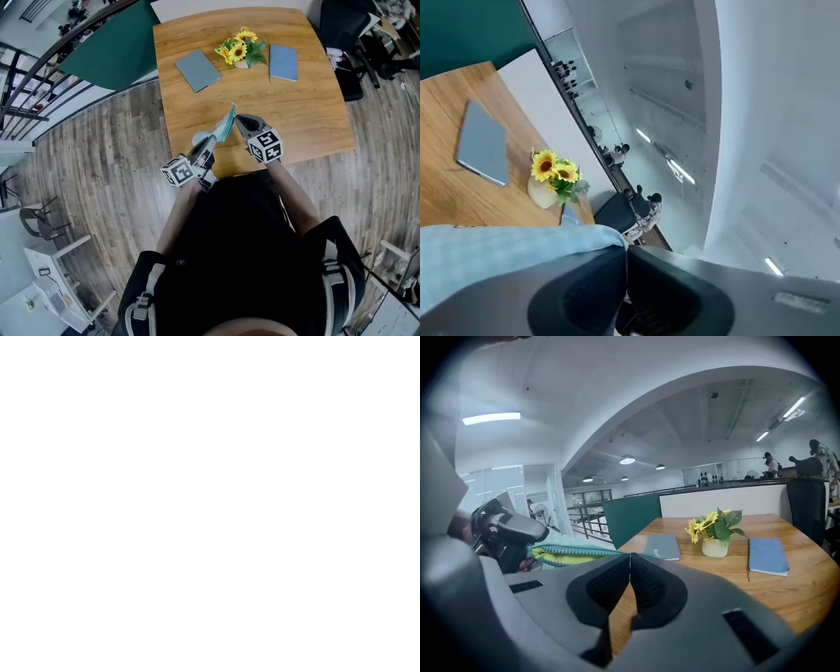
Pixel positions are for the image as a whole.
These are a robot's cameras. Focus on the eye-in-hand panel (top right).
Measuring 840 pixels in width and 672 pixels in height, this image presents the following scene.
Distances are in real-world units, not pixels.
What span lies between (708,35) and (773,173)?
2.739m

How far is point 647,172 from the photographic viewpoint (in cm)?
560.0

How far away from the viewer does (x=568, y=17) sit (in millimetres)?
3976

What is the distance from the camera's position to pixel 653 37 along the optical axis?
3.331 m

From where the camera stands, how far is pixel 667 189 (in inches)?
216.74

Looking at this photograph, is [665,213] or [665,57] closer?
[665,57]

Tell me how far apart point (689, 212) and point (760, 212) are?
220.0cm

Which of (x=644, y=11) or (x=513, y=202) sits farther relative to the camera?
(x=644, y=11)

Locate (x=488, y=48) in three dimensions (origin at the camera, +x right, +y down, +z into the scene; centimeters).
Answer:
(-61.6, -51.4, 48.8)

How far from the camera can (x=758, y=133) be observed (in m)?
2.063

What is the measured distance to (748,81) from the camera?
4.677ft

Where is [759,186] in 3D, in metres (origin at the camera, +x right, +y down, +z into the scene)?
(2.689, 0.412, 2.966)

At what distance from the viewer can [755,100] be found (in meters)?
1.638

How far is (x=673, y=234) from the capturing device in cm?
484.8

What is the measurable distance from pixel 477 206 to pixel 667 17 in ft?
13.504

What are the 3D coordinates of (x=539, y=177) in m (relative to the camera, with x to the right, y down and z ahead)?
(-0.255, 0.029, 0.435)

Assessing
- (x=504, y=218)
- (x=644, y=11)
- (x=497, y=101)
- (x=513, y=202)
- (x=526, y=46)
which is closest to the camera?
(x=504, y=218)

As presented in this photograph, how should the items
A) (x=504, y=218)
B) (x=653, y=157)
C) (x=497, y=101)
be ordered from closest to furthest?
(x=504, y=218) → (x=497, y=101) → (x=653, y=157)

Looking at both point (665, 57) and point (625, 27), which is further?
point (625, 27)

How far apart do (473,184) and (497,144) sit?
0.162 m

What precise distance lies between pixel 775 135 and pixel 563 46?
6384 mm

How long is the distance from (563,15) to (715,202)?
6599mm

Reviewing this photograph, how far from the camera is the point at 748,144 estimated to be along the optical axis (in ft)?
7.016
